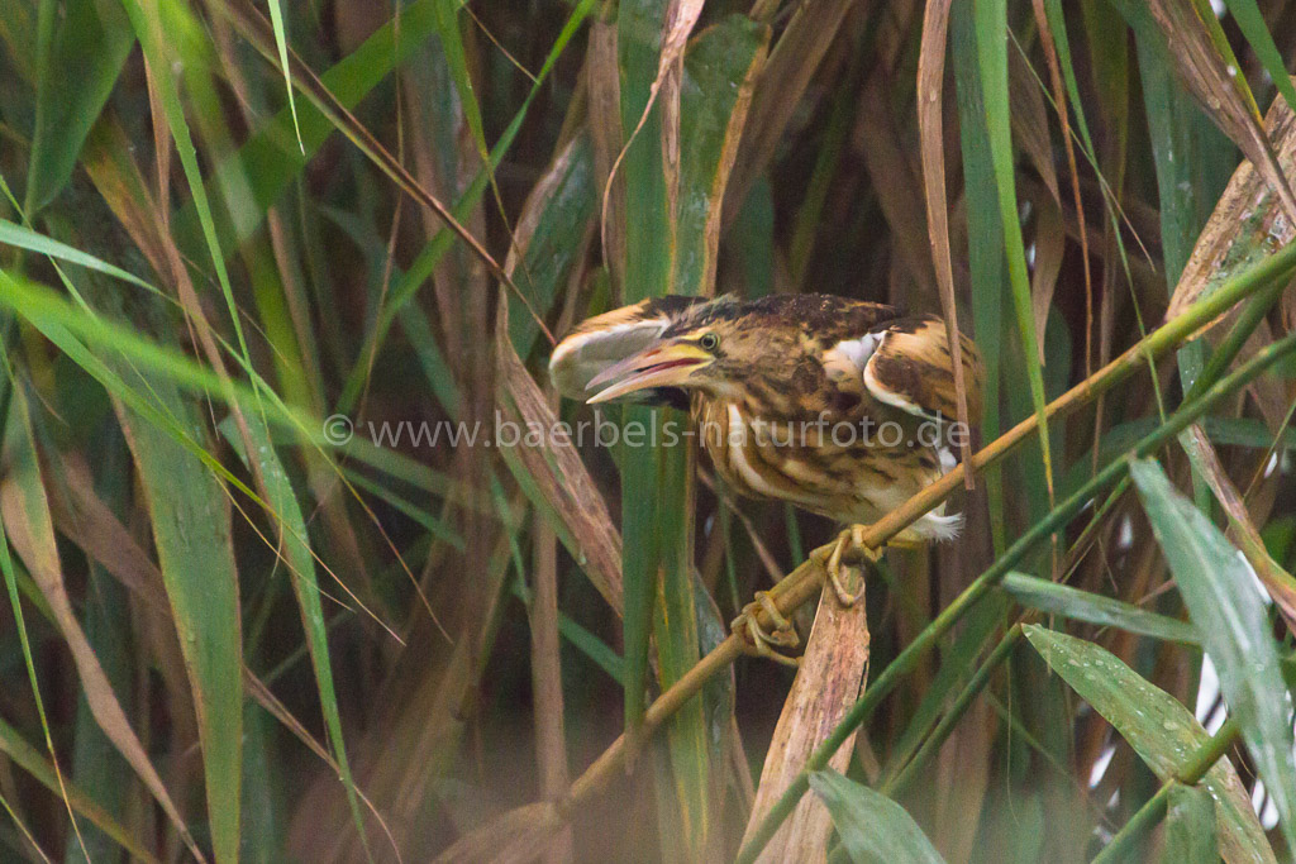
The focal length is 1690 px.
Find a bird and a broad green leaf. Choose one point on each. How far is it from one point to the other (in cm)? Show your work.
Bird: at (791, 407), depth ≈ 99.2 cm
Broad green leaf: at (710, 141), depth ≈ 84.0 cm
Offset across the image ≈ 14.1 cm
Depth offset = 99.2 − 84.0 = 15.2 cm
Total distance = √(offset across the image² + depth offset²) = √(14.1² + 15.2²) = 20.7 cm
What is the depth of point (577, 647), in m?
1.015
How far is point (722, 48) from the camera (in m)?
0.852
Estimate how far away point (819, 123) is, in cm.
100.7
